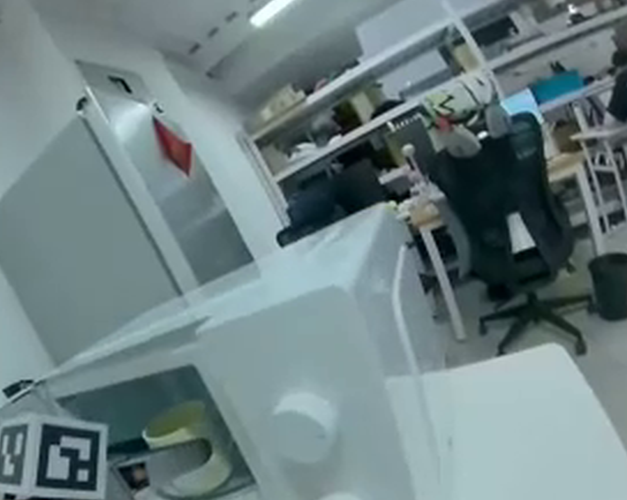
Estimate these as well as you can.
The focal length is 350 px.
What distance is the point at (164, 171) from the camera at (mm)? 790 millimetres.
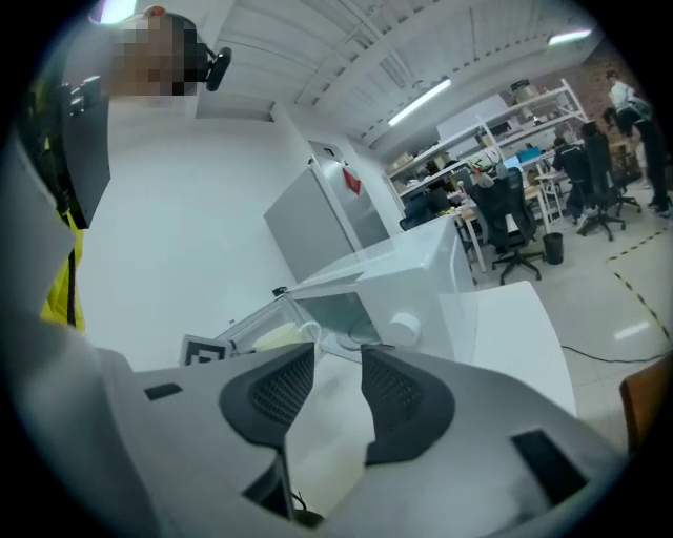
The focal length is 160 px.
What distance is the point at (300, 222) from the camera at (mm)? 847 millimetres.
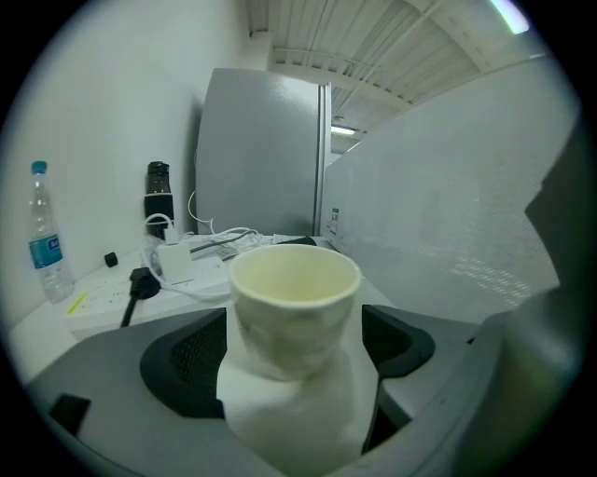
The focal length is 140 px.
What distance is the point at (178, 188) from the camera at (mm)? 450 millimetres.
